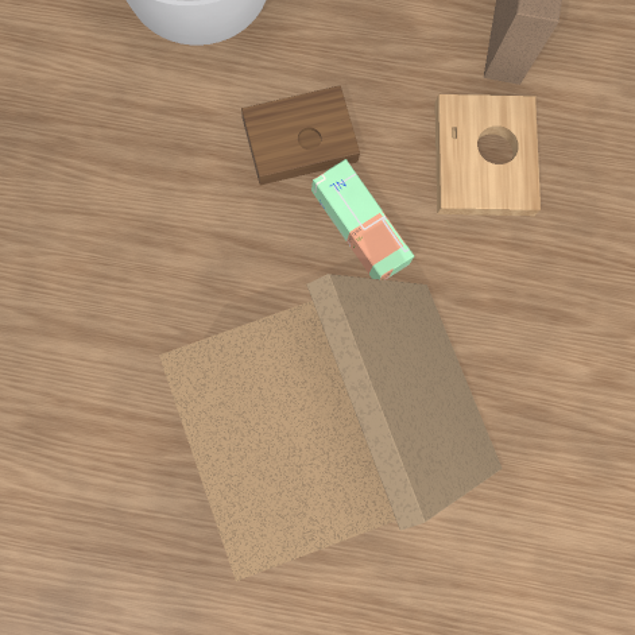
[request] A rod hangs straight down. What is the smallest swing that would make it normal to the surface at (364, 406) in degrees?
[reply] 30 degrees
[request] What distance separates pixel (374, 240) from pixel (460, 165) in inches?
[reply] 3.4 inches
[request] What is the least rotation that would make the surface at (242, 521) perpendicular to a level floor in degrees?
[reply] 90 degrees
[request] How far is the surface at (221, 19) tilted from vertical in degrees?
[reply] 6 degrees
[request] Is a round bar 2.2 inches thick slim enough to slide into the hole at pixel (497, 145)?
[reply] no
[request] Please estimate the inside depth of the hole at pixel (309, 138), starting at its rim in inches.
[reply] 0.2 inches
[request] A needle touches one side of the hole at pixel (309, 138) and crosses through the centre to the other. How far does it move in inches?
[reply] 0.7 inches
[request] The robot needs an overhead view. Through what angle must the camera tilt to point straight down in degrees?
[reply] 12 degrees
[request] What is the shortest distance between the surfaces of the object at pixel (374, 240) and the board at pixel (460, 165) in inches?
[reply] 1.5 inches
